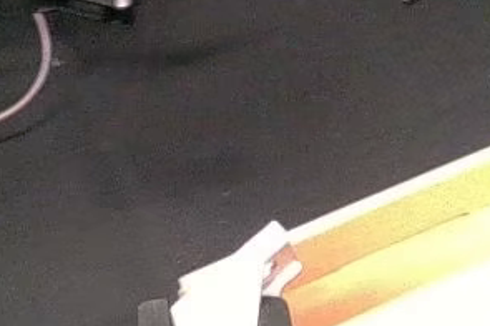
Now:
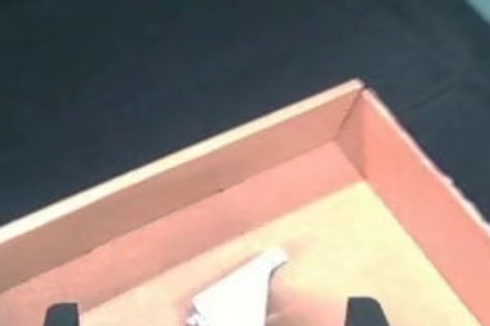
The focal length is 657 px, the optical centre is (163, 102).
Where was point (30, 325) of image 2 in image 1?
out of view
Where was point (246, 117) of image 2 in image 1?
[488, 141]
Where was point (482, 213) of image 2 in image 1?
out of view
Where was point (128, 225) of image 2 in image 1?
[374, 245]
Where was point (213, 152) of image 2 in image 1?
[458, 174]
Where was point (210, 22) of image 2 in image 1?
[443, 49]
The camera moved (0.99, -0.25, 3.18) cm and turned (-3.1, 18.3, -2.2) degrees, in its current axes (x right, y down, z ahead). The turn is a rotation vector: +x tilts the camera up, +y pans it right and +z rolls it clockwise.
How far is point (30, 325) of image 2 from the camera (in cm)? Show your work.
In image 1: out of view, so can't triangulate
Estimated depth ≈ 24.6 cm
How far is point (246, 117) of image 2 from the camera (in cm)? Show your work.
In image 1: (488, 141)
Lens distortion: small
Corrected for the turn = (488, 141) rotated by (3.1, -18.3, 2.2) degrees = (254, 111)
Disparity in x = 254 - 246 = 8 px, too small to triangulate
Estimated depth ≈ 32.1 cm
